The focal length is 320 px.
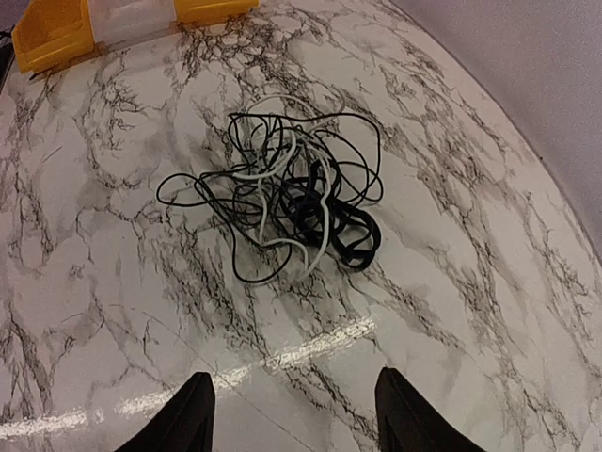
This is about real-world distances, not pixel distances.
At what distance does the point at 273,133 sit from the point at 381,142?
11.4 centimetres

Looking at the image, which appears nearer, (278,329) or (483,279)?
(278,329)

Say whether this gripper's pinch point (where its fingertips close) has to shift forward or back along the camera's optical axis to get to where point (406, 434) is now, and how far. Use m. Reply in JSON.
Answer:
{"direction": "back", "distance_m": 0.027}

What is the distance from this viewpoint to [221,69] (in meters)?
0.358

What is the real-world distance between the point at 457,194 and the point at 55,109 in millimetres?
480

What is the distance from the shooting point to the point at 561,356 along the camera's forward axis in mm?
235

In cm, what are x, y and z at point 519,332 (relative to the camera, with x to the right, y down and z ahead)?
(21.5, 10.4, 24.5)

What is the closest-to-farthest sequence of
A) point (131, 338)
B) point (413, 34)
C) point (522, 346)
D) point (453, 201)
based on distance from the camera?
point (131, 338)
point (522, 346)
point (453, 201)
point (413, 34)

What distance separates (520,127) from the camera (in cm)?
38.2

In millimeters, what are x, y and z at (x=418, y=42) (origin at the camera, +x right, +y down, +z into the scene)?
(202, -292, 443)

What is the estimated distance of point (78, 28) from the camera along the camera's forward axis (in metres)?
0.401

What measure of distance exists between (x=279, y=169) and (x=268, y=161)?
0.015 metres

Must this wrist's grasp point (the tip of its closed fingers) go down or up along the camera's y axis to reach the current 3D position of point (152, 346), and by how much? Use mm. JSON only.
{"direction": "down", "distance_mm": 39}

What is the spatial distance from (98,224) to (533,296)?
1.396 ft

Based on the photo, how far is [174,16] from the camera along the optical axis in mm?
364

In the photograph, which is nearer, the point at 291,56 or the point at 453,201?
the point at 453,201

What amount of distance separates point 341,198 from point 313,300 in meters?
0.098

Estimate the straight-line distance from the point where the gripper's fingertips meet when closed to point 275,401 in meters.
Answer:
0.137

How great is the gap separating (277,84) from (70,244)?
277 millimetres

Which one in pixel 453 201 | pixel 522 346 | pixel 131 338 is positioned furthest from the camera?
pixel 453 201

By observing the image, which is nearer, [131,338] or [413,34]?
[131,338]

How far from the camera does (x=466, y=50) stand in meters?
0.435

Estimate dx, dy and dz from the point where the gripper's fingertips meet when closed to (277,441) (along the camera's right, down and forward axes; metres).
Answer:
(-0.013, 0.102, 0.101)

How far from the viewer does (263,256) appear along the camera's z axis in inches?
10.14

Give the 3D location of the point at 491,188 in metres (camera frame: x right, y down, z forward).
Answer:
(0.223, -0.039, 0.318)

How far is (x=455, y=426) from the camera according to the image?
0.673 ft

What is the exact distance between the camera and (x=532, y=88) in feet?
1.143
